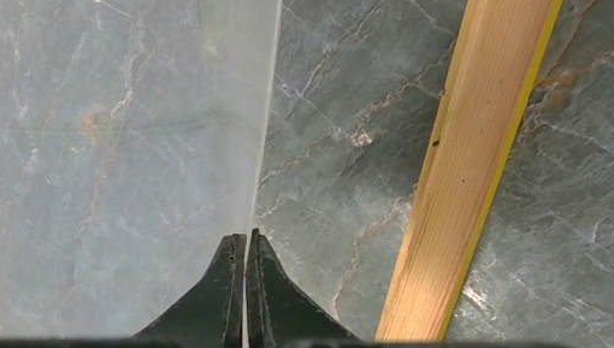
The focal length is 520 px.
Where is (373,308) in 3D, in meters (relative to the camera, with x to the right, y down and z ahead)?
(0.023, 0.047, 0.184)

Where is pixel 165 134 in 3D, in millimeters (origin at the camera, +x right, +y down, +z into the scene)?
(-57, -16, 206)

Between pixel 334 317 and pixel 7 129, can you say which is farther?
pixel 7 129

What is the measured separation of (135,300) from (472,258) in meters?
0.167

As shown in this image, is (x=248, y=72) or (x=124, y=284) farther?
(x=124, y=284)

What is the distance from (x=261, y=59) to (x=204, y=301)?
0.336 feet

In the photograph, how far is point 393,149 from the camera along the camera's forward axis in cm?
16.2

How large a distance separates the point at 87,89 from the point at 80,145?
2.9 cm

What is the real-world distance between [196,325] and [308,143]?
103mm

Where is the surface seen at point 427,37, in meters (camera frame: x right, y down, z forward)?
(0.033, -0.037, 0.147)

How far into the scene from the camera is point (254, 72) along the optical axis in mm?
177

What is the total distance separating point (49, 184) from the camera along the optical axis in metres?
0.256

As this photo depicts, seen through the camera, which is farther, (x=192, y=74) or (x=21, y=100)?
(x=21, y=100)

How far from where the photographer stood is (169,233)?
223 mm

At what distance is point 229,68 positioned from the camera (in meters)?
0.181

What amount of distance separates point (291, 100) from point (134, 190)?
0.094 m

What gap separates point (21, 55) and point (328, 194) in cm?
16.6

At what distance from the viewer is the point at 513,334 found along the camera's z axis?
16.2 centimetres

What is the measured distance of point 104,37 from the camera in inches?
8.07

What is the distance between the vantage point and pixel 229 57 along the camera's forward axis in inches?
7.07

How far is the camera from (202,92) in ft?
0.623

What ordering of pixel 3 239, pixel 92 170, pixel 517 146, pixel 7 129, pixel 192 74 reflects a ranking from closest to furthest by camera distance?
pixel 517 146
pixel 192 74
pixel 92 170
pixel 7 129
pixel 3 239

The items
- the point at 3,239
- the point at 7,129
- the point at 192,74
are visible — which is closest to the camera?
the point at 192,74
